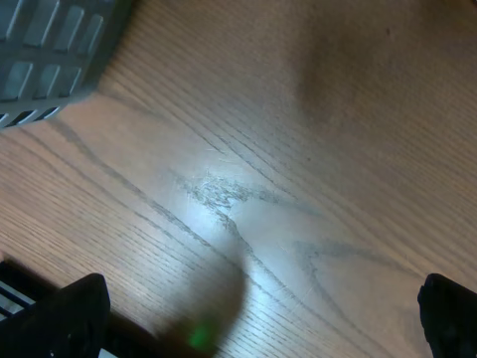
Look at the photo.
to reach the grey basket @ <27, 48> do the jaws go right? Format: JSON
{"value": false}
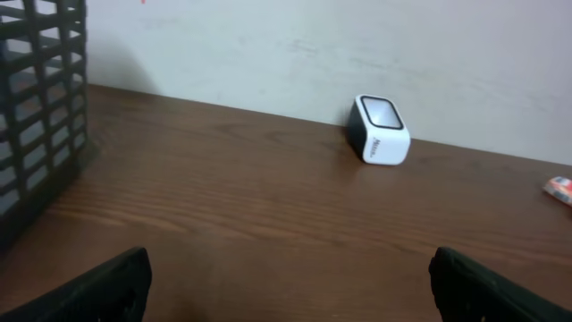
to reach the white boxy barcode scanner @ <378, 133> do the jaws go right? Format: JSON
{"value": true}
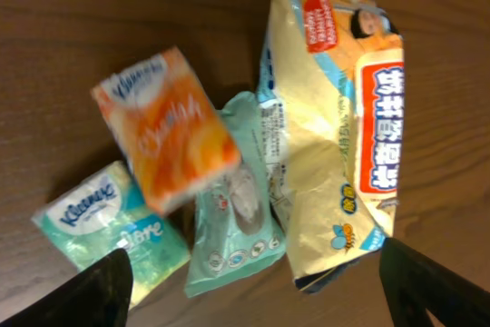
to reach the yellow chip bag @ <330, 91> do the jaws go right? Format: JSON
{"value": true}
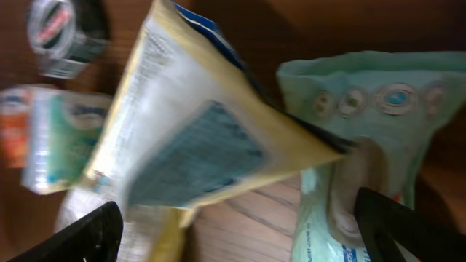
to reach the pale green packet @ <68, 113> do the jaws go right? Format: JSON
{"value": false}
